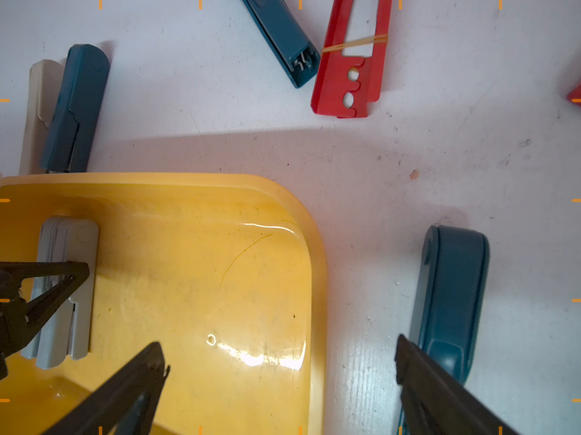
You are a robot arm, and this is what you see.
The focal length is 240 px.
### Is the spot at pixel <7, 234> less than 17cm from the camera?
No.

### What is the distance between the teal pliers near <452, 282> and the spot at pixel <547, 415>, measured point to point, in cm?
~9.4cm.

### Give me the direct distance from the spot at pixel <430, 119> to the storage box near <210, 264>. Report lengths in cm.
~20.9cm.

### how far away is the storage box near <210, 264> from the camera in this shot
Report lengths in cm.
~22.5cm.

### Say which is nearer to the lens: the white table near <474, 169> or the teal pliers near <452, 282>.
The teal pliers.

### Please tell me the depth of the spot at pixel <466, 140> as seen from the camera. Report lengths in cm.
~16.6cm.

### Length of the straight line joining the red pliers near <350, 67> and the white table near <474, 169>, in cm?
~11.2cm.

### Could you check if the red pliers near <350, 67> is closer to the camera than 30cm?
Yes.

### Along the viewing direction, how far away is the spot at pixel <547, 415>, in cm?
~14.4cm.

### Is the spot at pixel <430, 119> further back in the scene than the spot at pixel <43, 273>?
No.

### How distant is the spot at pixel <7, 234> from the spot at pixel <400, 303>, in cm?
~39.7cm.

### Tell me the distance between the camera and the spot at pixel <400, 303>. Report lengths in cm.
~17.3cm.

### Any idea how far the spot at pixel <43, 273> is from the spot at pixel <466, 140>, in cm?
~36.1cm.

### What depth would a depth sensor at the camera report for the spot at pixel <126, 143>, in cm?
~27.3cm.

